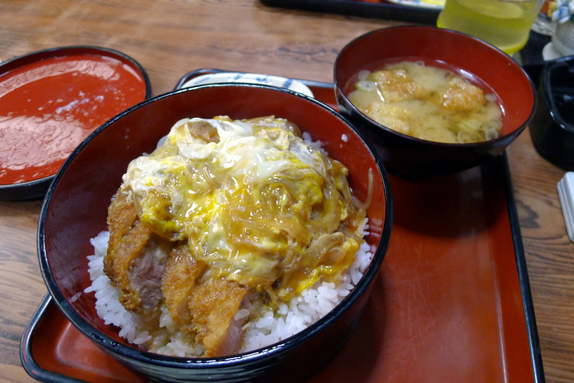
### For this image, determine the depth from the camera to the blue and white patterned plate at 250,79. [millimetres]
292 mm

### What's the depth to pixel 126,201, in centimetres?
19.5 cm

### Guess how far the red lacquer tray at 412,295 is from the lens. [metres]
0.216 m

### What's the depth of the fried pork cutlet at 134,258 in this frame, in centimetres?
17.9 cm

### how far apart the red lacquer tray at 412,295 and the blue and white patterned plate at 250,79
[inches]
7.0 in

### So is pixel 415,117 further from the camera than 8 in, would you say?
Yes

